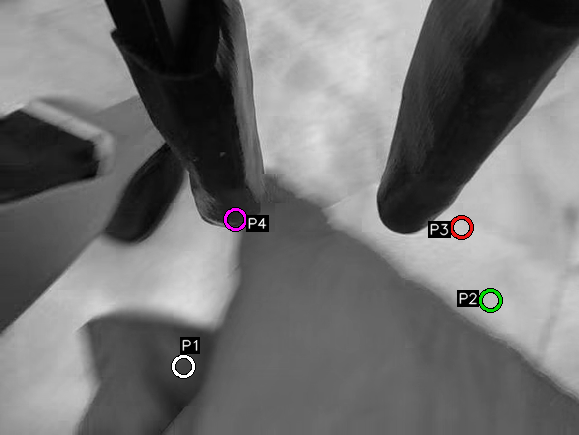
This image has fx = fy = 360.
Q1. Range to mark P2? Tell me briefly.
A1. Maybe 43.9 centimeters.

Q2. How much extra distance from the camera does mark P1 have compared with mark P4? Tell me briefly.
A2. 20.0 centimeters, approximately.

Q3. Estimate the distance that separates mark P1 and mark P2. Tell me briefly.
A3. roughly 36.8 centimeters

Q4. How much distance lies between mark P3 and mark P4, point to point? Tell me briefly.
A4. Looks like 42.4 centimeters.

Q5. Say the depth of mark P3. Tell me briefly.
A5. Somewhere near 44.8 centimeters.

